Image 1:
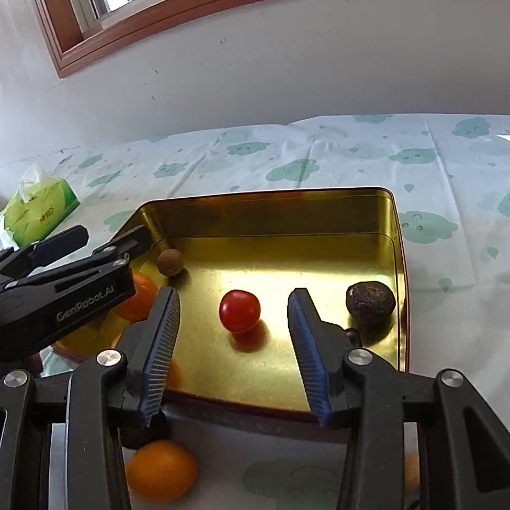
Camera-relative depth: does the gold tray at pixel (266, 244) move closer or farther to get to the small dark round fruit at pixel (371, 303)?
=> Closer.
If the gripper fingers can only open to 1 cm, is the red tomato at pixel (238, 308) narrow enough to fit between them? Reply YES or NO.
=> NO.
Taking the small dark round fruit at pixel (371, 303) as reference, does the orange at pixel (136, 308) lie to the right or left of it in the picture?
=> Left.
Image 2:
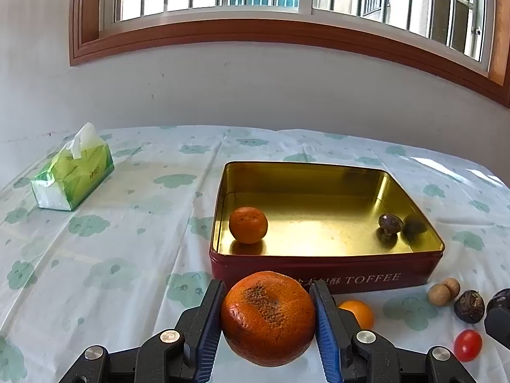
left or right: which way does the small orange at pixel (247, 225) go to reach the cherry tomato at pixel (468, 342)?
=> Right.
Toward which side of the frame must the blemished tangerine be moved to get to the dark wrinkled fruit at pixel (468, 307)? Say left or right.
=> Right.
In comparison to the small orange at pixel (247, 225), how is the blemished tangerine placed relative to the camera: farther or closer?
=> Closer.
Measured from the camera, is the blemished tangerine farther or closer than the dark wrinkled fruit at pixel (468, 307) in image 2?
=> Closer.
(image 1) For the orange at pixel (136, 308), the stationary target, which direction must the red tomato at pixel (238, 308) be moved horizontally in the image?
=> Left.
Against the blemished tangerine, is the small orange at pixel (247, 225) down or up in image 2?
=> Up.
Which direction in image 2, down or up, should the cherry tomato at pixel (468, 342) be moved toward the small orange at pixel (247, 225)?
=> Up.
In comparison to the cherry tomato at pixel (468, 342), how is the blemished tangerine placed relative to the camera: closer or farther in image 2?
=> Closer.
